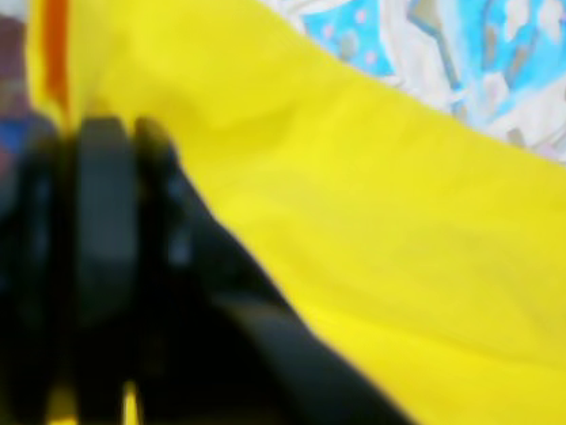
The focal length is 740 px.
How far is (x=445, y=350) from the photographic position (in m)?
0.244

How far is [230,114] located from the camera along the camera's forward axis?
194 millimetres

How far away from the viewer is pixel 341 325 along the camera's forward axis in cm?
21.9

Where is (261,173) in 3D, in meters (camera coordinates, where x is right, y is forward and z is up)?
(-0.007, 0.202, 0.010)

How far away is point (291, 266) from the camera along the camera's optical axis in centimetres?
20.7

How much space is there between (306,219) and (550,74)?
12.0 centimetres

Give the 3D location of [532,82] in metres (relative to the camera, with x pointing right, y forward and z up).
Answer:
(0.080, 0.277, 0.044)

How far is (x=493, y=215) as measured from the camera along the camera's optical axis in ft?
0.827

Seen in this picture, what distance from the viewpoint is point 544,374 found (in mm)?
268

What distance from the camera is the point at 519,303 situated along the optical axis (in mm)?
259

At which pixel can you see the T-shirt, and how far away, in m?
(501, 262), 0.254 m

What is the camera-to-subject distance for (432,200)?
0.238m
